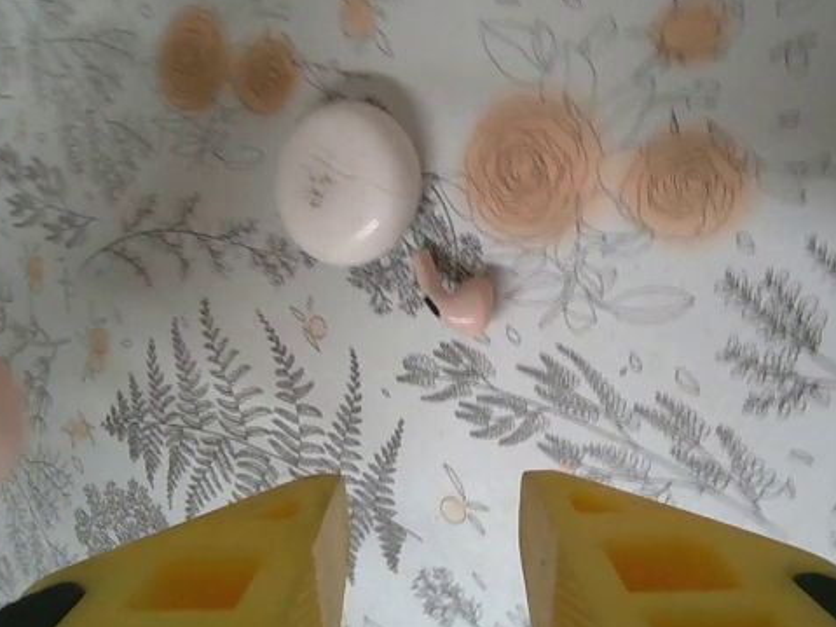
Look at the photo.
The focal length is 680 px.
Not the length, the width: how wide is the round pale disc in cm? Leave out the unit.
4.7
